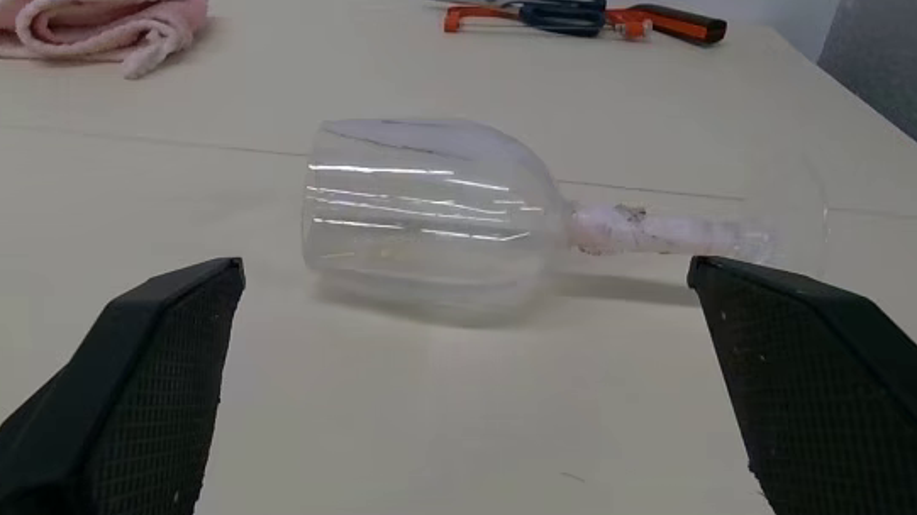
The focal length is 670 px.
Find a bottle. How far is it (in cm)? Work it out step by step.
Location: (439, 214)
Edge pixels: (303, 196), (775, 251)
Span in the image = sqrt((775 - 303)**2 + (251 - 196)**2) = 475 px
Actual span ~ 18.5 cm
Distance = focal length * actual span / span in the image = 670 * 18.5 / 475 = 26.1 cm
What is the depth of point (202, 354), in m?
0.09
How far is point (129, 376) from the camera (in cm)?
6.5
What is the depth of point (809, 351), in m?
0.07
